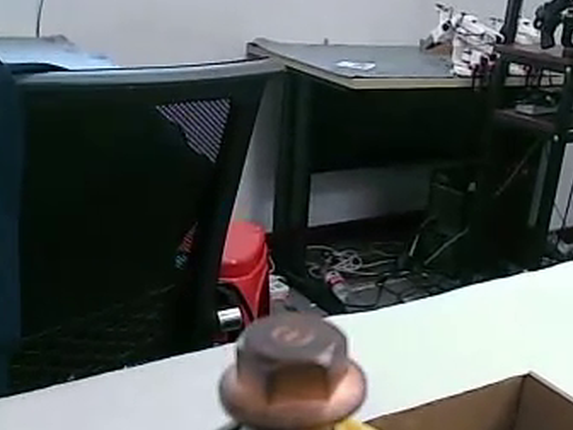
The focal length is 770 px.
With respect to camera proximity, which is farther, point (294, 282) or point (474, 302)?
point (294, 282)

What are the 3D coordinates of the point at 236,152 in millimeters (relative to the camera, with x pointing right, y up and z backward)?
(-54, 66, -840)

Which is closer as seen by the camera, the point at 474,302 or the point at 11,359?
the point at 11,359

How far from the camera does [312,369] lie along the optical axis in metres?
0.113

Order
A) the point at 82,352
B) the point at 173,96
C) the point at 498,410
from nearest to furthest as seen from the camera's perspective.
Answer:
the point at 498,410
the point at 173,96
the point at 82,352

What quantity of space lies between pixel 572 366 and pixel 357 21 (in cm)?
234.3

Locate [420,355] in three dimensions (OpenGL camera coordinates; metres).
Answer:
(0.115, -0.121, -0.650)

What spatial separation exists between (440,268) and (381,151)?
18.70 inches

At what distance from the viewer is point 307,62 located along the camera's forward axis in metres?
2.440

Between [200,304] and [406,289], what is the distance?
5.612 ft

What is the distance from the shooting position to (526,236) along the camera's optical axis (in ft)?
8.604

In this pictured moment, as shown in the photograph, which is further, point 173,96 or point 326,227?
point 326,227

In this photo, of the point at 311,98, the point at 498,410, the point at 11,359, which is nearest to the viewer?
the point at 498,410

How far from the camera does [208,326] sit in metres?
0.981

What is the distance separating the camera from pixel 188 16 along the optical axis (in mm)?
2551

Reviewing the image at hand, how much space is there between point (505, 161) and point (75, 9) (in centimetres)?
141.9

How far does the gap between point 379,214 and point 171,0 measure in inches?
43.11

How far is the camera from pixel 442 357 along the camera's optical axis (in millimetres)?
648

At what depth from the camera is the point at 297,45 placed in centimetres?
272.0

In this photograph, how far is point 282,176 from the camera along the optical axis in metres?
2.638

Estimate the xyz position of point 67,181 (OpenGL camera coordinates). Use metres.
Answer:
(-0.193, 0.028, -0.700)

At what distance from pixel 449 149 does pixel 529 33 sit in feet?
1.652

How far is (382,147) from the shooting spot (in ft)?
9.057
